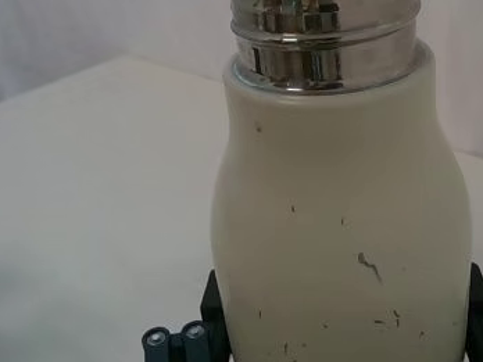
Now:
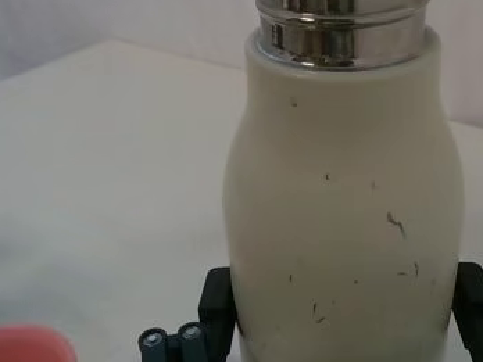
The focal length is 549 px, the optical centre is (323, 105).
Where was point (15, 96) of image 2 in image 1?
[28, 112]
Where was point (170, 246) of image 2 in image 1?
[180, 283]
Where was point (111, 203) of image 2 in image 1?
[121, 232]
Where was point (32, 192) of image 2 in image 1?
[41, 217]
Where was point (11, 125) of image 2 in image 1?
[22, 144]
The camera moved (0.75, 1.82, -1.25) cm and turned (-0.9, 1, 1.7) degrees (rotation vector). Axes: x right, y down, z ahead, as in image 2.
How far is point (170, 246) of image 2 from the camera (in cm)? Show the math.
Same point in image 1: (180, 283)
Lens distortion: small
Without the rotation = (180, 283) rotated by (0.9, -1, -1.7) degrees = (176, 279)
Shift in y = 279 - 246 = 33 px
Pixels from centre = 279 - 105 = 174 px
Depth = (focal length * move down - pixels from centre * move ahead) / shift = (549 * 1.82 - 174 * (-1.25)) / 33 = (999.18 - (-217.5)) / 33 = 1216.68 / 33 = 36.9 cm
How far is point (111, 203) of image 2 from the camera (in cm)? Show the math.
Same point in image 1: (121, 232)
Lens distortion: small
Without the rotation = (121, 232) rotated by (0.9, -1, -1.7) degrees = (115, 230)
Shift in y = 230 - 203 = 27 px
Pixels from centre = 230 - 105 = 125 px
Depth = (focal length * move down - pixels from centre * move ahead) / shift = (549 * 1.82 - 125 * (-1.25)) / 27 = (999.18 - (-156.25)) / 27 = 1155.43 / 27 = 42.8 cm
